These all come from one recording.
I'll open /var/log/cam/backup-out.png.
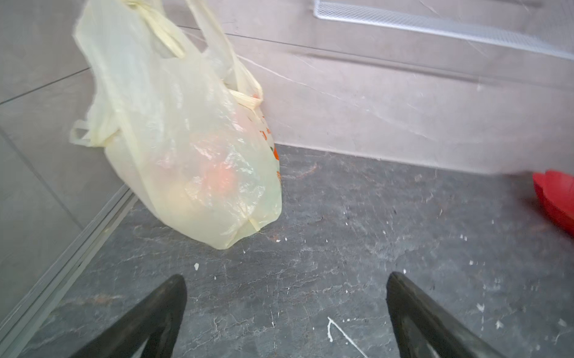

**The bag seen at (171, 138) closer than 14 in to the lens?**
Yes

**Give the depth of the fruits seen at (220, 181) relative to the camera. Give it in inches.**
12.2 in

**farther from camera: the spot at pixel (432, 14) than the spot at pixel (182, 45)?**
Yes

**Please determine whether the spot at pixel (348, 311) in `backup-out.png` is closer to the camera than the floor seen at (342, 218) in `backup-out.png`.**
Yes

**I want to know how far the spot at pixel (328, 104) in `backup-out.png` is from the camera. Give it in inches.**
19.8 in

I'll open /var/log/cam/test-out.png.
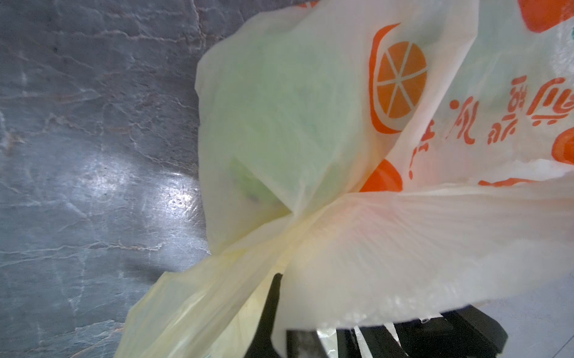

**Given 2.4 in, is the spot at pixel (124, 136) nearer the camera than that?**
No

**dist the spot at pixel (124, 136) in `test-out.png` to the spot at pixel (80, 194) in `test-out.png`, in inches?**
1.4 in

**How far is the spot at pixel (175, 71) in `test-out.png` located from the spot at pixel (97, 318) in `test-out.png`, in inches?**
6.1 in

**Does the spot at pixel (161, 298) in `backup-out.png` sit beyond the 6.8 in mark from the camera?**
No

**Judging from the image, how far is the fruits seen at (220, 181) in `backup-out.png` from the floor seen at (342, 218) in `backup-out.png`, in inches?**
9.6 in

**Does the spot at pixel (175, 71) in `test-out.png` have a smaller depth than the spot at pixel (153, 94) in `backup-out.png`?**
Yes

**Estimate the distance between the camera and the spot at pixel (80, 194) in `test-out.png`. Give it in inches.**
4.1 in

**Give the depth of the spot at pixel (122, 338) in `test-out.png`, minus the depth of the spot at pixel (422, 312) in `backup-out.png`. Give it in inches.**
2.9 in

